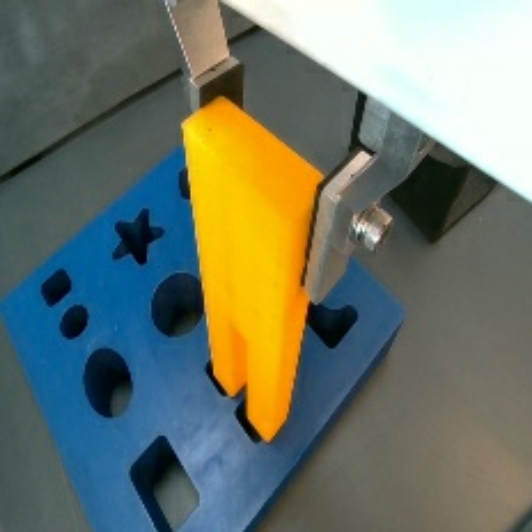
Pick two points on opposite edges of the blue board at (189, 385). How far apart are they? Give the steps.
Actual size ~ 23.5 cm
Edges: (40, 271), (295, 467)
Apparent size = sqrt((295 - 40)**2 + (467 - 271)**2) = 322 px
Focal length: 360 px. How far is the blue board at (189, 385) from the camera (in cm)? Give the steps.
Depth = focal length * actual size / apparent size = 360 * 23.5 / 322 = 26.3 cm
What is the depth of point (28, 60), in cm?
40.6
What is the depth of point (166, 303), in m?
0.301
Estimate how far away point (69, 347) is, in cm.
26.9
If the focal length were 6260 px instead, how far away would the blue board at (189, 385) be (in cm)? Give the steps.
Depth = focal length * actual size / apparent size = 6260 * 23.5 / 322 = 456.9 cm
